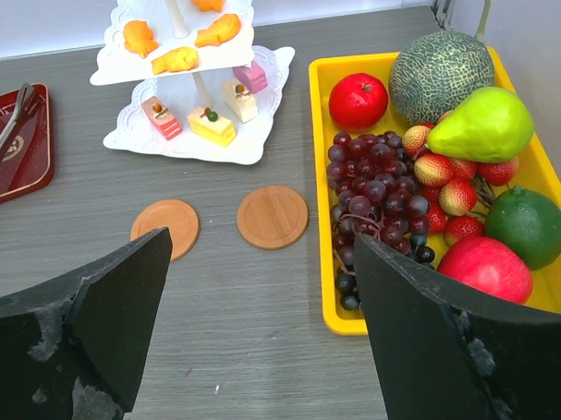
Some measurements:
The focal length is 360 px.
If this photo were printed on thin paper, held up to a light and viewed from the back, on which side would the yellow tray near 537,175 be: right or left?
Left
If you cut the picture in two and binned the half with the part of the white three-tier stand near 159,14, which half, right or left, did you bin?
Left
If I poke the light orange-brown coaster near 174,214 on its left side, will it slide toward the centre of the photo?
Yes
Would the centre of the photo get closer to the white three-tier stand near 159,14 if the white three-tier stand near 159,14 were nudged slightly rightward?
Yes
